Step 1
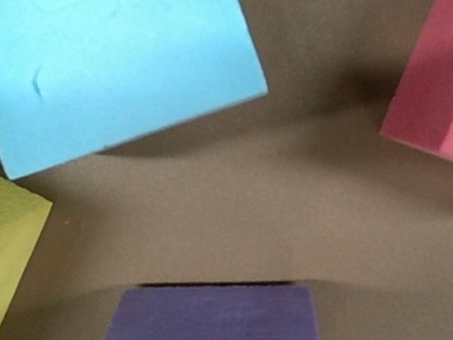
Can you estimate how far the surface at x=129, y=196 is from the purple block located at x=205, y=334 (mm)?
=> The distance separating the purple block located at x=205, y=334 and the surface at x=129, y=196 is roughly 57 millimetres.
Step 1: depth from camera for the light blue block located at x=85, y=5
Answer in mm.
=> The scene depth at the light blue block located at x=85, y=5 is 118 millimetres.
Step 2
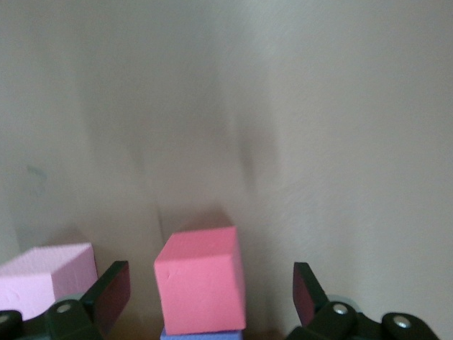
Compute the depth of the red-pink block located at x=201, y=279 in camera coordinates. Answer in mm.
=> Looking through the camera, the red-pink block located at x=201, y=279 is about 197 millimetres away.
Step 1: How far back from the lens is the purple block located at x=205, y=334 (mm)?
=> The range from the camera to the purple block located at x=205, y=334 is 149 millimetres.
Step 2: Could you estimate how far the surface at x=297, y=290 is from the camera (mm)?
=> Measured from the camera, the surface at x=297, y=290 is 138 millimetres away.
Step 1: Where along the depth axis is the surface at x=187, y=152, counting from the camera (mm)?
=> In camera coordinates, the surface at x=187, y=152 has a depth of 181 millimetres.
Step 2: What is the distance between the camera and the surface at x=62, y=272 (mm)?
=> Measured from the camera, the surface at x=62, y=272 is 219 millimetres away.
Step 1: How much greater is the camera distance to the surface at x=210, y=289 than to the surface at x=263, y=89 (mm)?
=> The surface at x=210, y=289 is farther from the camera than the surface at x=263, y=89 by 65 millimetres.
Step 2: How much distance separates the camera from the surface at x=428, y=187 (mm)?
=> Looking through the camera, the surface at x=428, y=187 is about 237 millimetres away.
